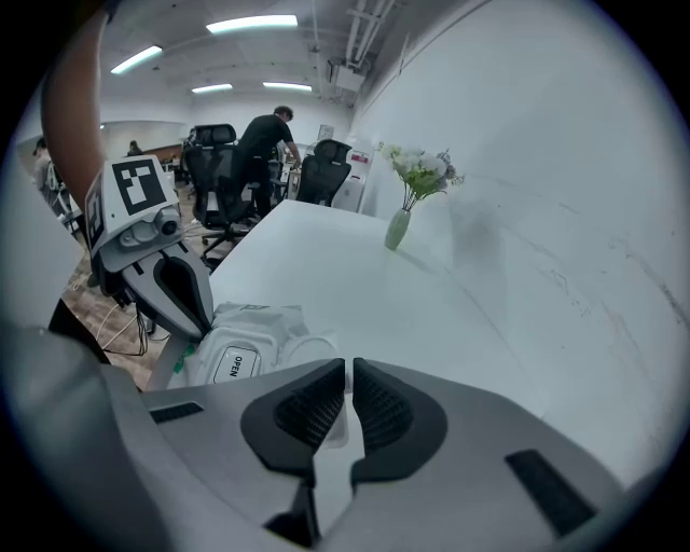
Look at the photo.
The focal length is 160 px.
The distance from the camera to the spot at (x=319, y=218) is 65 centimeters.
The distance separating the spot at (x=473, y=192) and the spot at (x=372, y=349) is roughly 63 centimeters.
From the viewpoint of this photo, the spot at (x=335, y=366) is 10 centimeters away.
The spot at (x=345, y=302) and the spot at (x=229, y=328) sit about 20 centimeters from each other.
